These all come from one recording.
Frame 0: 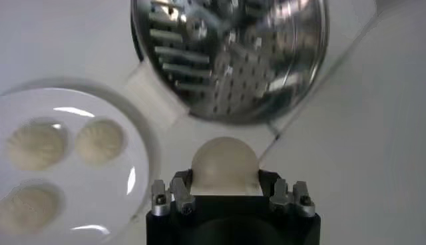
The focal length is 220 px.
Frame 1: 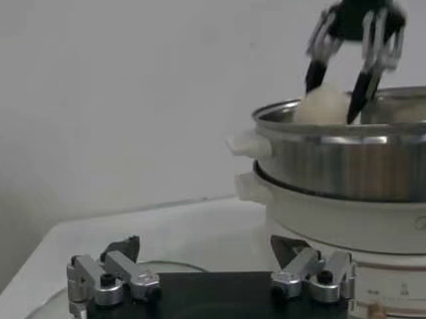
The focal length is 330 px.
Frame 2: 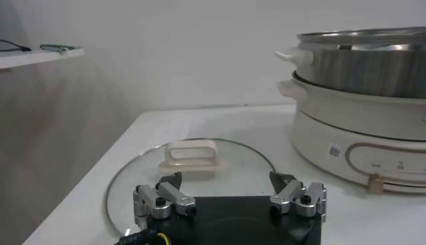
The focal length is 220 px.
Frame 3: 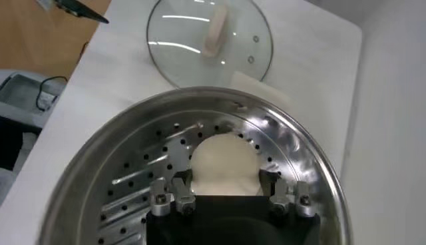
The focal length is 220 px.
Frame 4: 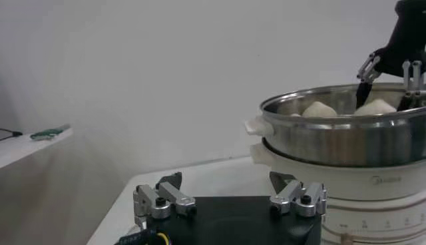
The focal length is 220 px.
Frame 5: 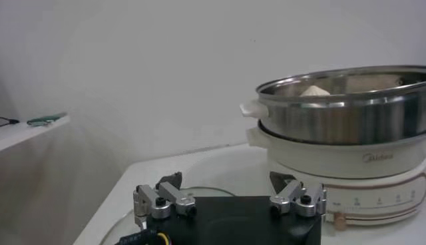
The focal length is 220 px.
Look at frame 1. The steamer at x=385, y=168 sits 0.299 m from the camera.
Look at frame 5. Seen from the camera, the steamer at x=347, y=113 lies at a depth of 0.287 m.
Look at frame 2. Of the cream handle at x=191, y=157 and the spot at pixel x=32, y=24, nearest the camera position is the cream handle at x=191, y=157.
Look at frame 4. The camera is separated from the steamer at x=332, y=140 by 0.299 m.
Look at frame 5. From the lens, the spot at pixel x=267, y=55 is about 0.676 m away.
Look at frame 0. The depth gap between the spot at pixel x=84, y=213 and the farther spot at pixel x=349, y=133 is 0.233 m.
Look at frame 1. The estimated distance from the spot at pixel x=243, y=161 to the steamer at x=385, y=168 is 0.441 m.
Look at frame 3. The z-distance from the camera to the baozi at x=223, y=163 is 0.223 m.
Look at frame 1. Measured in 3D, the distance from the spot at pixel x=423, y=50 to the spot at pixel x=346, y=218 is 0.574 m.
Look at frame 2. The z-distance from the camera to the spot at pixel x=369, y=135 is 0.299 m.
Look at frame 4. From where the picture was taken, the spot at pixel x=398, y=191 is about 0.302 m away.
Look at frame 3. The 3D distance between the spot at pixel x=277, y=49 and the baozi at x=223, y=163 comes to 0.378 m.
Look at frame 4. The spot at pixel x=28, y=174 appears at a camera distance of 0.734 m.
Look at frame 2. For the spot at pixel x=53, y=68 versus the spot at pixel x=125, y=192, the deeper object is the spot at pixel x=53, y=68.
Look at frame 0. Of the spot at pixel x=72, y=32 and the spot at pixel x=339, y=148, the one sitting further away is the spot at pixel x=339, y=148.
